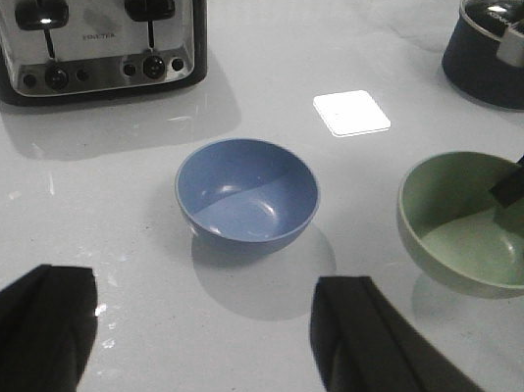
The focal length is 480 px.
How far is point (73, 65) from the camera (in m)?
0.570
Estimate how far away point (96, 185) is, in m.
0.520
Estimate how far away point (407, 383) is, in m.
0.077
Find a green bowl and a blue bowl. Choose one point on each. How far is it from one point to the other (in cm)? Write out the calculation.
Green bowl: pixel (461, 238), depth ≈ 43.2 cm
Blue bowl: pixel (247, 195), depth ≈ 50.7 cm
Offset in the image plane ≈ 18.8 cm
Depth offset = 50.7 − 43.2 = 7.5 cm
Distance = √(offset in the image plane² + depth offset²) = √(18.8² + 7.5²) = 20.2 cm
